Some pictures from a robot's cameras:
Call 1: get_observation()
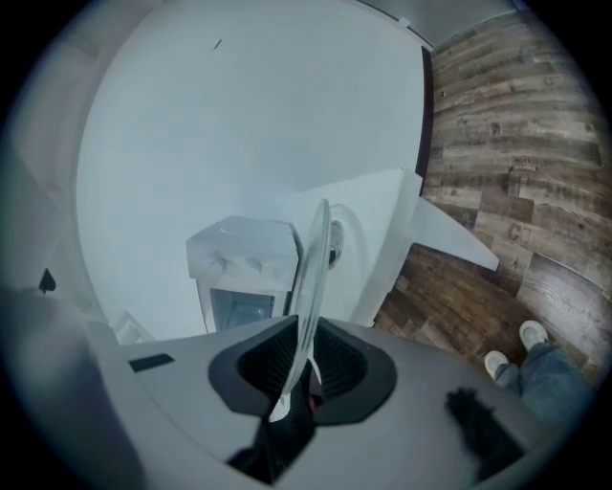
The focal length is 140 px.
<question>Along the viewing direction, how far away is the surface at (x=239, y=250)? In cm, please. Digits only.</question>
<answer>27.8</answer>
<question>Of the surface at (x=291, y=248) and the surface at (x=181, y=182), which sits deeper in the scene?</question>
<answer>surface at (x=181, y=182)</answer>
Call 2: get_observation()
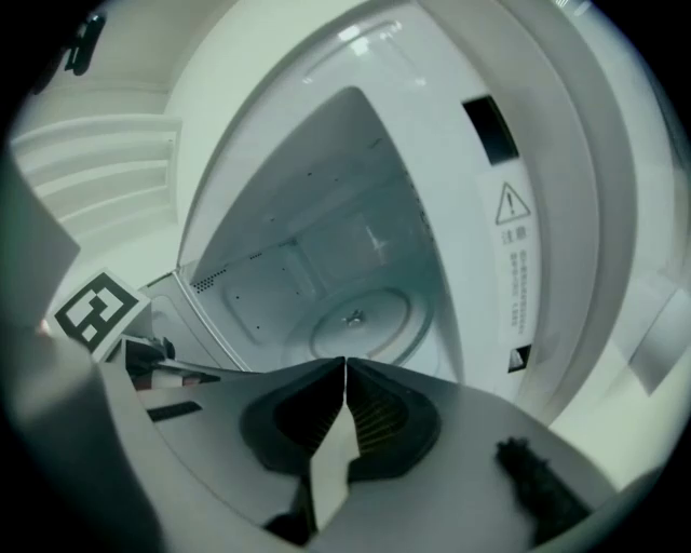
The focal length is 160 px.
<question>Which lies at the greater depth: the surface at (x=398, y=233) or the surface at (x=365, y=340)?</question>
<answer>surface at (x=398, y=233)</answer>
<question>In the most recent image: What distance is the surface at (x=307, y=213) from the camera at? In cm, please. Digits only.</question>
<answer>28.0</answer>
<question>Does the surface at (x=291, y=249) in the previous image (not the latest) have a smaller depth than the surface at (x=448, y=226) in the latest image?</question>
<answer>No</answer>
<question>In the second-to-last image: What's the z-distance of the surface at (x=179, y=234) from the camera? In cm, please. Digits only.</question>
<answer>57.8</answer>
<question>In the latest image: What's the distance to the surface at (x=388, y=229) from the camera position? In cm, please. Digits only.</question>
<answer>30.9</answer>
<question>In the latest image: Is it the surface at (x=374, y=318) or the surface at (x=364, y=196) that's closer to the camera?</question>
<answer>surface at (x=374, y=318)</answer>
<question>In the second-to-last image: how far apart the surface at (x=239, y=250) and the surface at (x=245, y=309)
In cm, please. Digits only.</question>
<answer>49.1</answer>
